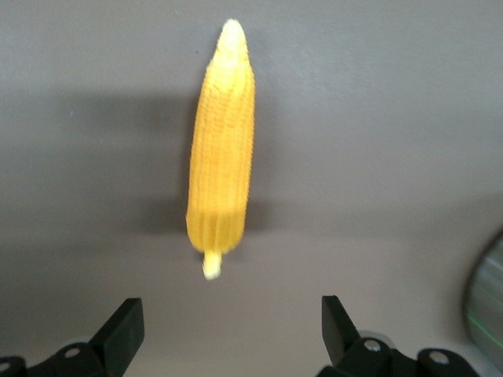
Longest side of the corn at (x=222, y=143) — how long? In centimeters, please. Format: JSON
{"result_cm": 21.7}
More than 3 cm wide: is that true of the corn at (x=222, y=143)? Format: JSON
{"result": true}
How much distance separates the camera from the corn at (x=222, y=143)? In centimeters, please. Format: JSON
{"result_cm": 22.7}
